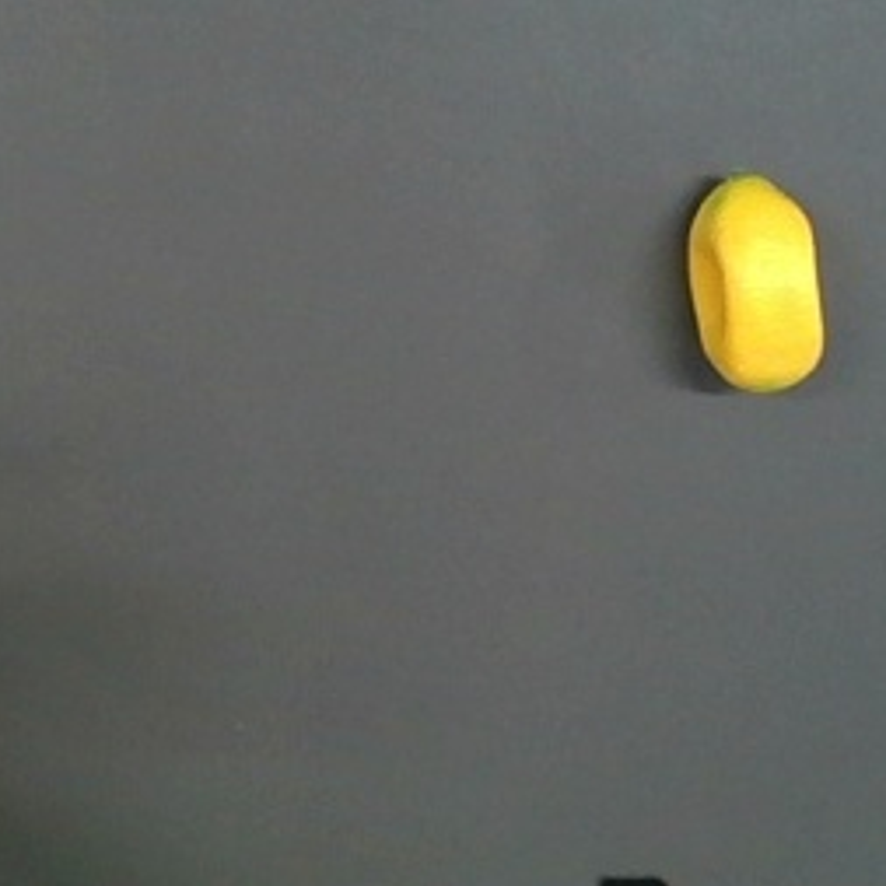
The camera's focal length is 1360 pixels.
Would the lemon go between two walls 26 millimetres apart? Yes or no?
No
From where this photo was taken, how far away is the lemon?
507 millimetres
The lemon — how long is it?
82 millimetres
